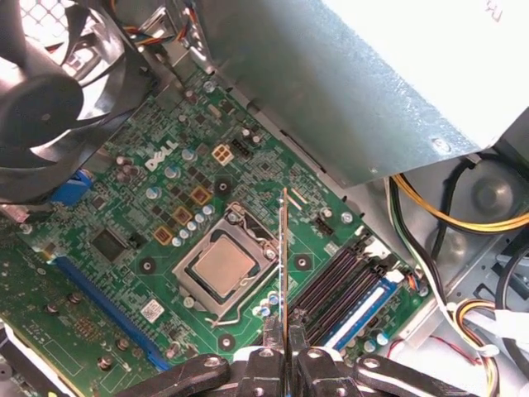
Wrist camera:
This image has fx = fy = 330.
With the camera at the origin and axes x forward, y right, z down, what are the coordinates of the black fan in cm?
(12.1, -8.7, -3.4)

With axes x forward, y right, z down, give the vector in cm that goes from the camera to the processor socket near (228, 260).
(21.9, -2.3, 3.9)

